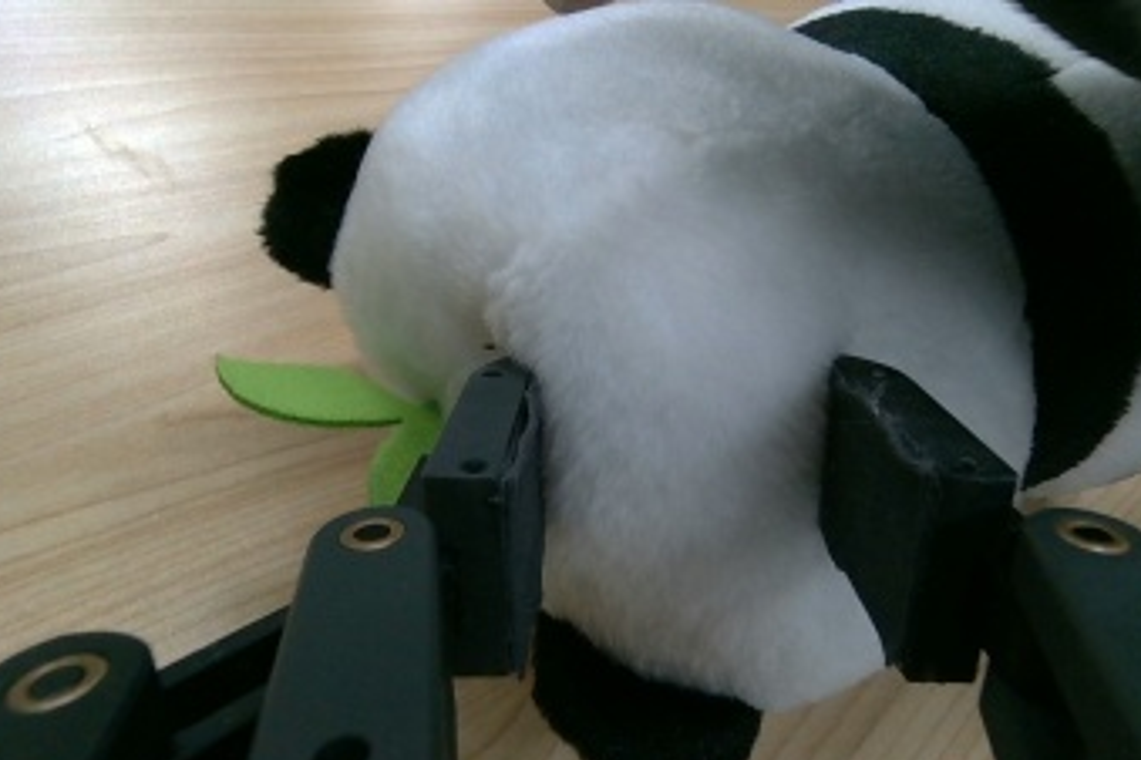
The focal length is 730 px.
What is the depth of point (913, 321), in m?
0.100
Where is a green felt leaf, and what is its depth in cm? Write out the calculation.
Pixel: (304, 395)
Edges: (227, 387), (412, 404)
Apparent size = √((412 − 227)² + (404 − 387)²) = 186 px
Physical size ≈ 3.6 cm
Depth = focal length × physical size ÷ apparent size = 730 × 3.6 ÷ 186 = 14.1 cm
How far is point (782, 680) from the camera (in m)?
0.099
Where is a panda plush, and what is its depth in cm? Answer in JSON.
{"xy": [684, 200], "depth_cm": 9.6}
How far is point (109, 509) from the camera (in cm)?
14.7
